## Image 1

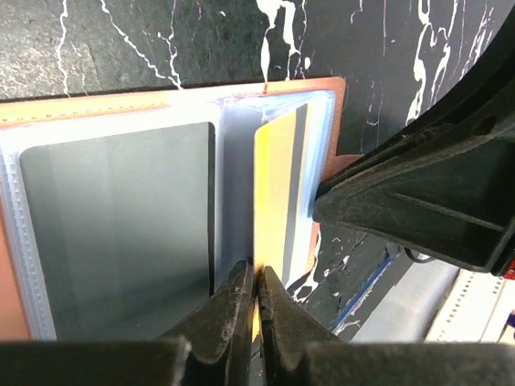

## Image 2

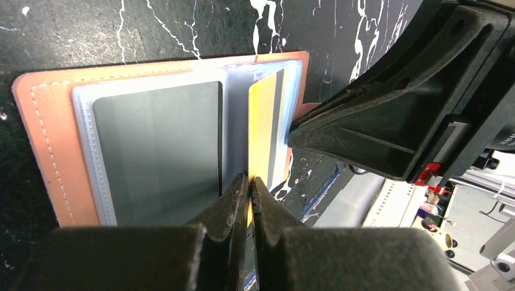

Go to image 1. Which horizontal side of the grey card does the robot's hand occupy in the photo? right
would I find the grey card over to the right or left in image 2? left
